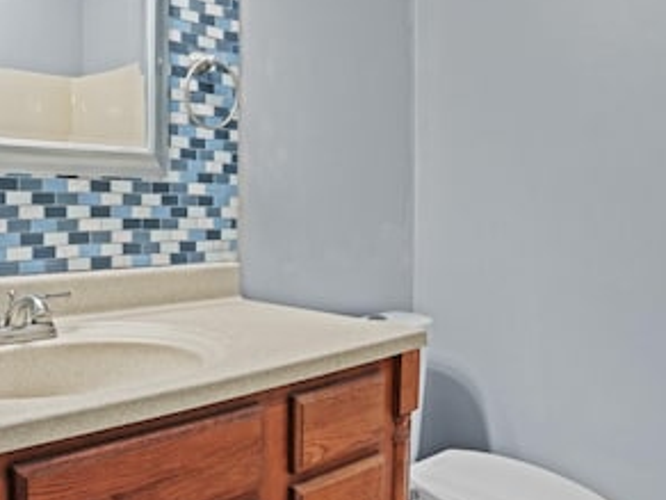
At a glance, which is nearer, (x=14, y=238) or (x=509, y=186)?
(x=14, y=238)

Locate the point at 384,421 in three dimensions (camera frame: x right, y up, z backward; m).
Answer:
(0.08, -0.29, -1.26)

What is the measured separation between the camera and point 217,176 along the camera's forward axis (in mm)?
1591

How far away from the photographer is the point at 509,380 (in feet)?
6.75

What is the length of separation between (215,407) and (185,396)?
82mm

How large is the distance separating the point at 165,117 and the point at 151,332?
0.49 m

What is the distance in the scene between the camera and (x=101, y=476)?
0.81m

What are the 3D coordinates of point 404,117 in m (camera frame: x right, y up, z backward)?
(0.21, 0.42, -2.15)

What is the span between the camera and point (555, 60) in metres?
1.89

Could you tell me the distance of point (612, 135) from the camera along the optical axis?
1820 millimetres

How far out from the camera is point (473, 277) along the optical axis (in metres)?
2.10

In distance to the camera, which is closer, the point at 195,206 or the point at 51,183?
the point at 51,183

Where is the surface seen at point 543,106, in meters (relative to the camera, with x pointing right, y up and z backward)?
(0.56, 0.40, -1.92)

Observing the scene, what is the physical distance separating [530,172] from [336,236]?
1.84 feet

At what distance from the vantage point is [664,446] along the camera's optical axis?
1.82 meters

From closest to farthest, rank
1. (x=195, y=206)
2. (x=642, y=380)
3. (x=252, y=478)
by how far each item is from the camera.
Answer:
1. (x=252, y=478)
2. (x=195, y=206)
3. (x=642, y=380)

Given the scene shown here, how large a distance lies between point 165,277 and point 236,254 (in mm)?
232

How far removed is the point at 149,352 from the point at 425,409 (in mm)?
1197

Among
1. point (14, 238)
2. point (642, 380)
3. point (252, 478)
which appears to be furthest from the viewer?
point (642, 380)

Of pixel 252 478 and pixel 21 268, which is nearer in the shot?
pixel 252 478

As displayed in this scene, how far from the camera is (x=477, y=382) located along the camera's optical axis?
2.12m

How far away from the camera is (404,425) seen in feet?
4.32

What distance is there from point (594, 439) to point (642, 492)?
0.49 ft
